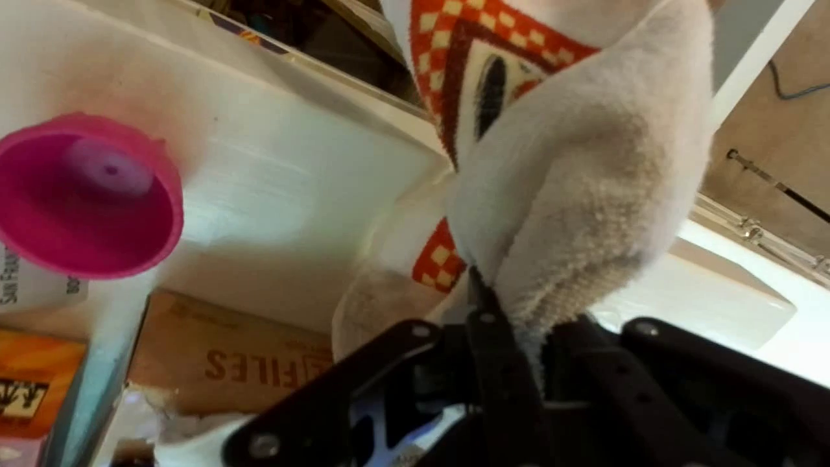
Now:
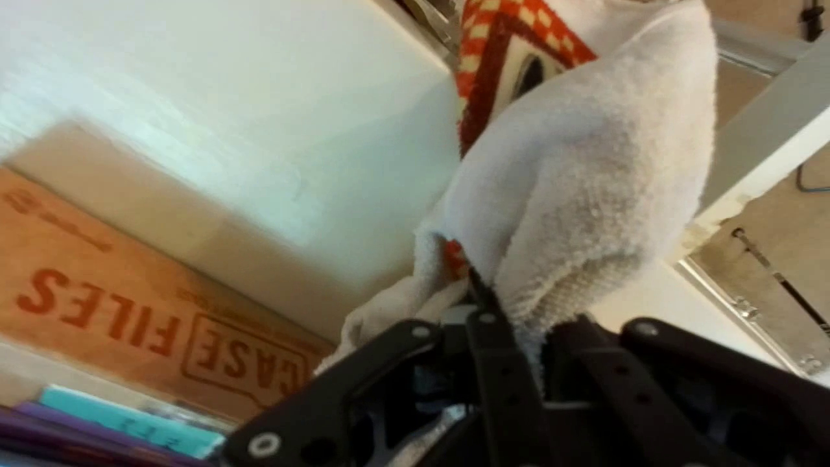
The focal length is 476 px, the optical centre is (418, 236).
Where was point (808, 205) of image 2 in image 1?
[794, 111]
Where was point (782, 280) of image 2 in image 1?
[785, 189]
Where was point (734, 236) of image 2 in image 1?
[729, 158]
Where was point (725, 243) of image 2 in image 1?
[723, 167]
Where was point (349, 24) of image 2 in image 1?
[362, 153]
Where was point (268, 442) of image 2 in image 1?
on the gripper
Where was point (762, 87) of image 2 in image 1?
hidden
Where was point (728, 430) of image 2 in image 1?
on the gripper
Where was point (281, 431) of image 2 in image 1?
on the gripper
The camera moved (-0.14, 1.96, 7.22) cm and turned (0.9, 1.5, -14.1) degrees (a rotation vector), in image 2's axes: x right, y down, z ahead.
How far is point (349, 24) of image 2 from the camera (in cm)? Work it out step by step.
Same point in image 1: (362, 153)
Lens distortion: small
Without the rotation = (362, 153) rotated by (-0.9, -1.5, 14.1) degrees = (371, 148)
Disparity in y = 148 - 24 = 124 px
Pixels from centre = 148 - 236 = -88 px
Depth = (focal length × move down - pixels from centre × move ahead) / disparity = (476 × 1.96 - (-88) × 7.22) / 124 = (932.96 - (-635.36)) / 124 = 1568.32 / 124 = 12.6 cm
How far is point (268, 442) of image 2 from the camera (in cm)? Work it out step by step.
Same point in image 1: it moves with the camera, so can't triangulate
Estimated depth ≈ 8.4 cm
